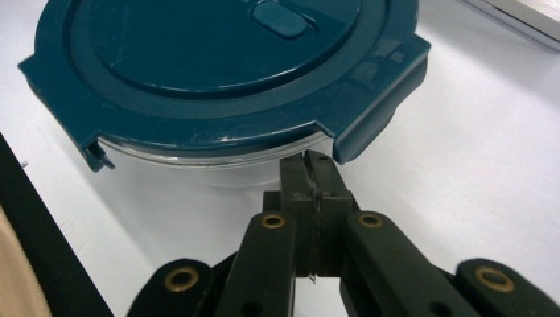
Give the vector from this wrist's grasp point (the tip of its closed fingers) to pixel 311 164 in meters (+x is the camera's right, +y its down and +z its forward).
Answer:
(0.001, -0.005, -0.022)

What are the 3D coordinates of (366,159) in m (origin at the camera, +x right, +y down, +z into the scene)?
(0.050, 0.001, 0.166)

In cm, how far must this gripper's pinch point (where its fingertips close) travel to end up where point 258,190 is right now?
5.1

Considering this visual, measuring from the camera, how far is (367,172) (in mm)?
163

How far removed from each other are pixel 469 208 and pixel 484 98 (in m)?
0.07

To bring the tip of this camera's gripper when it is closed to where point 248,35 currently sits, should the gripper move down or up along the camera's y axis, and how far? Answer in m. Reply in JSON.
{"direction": "up", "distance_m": 0.047}

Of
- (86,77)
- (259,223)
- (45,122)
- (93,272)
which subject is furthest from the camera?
(45,122)

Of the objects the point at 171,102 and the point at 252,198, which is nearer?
the point at 171,102

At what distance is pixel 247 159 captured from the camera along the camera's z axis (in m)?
0.08

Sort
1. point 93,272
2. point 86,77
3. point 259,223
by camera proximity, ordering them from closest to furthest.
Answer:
point 259,223
point 86,77
point 93,272

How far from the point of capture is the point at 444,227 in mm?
149

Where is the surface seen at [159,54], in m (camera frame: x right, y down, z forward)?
(-0.039, -0.033, 0.092)

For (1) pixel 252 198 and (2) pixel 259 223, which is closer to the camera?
(2) pixel 259 223

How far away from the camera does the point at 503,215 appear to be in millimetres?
151

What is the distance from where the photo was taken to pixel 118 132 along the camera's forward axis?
8.0 centimetres

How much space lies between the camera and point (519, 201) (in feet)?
0.50

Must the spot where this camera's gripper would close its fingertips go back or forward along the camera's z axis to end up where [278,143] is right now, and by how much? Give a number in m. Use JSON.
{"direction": "back", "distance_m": 0.032}

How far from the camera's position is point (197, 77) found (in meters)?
0.09

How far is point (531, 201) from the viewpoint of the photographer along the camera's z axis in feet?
0.50

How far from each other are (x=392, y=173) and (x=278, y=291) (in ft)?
0.43

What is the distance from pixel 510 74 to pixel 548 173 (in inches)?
2.68

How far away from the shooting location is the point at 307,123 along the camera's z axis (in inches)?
3.14

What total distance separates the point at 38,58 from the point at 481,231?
0.672ft

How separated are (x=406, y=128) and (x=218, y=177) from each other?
114mm

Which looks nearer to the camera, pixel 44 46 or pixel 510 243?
pixel 44 46

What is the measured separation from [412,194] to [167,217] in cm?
13.5

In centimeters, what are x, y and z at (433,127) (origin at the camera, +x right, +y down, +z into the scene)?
(9.3, -1.8, 17.2)
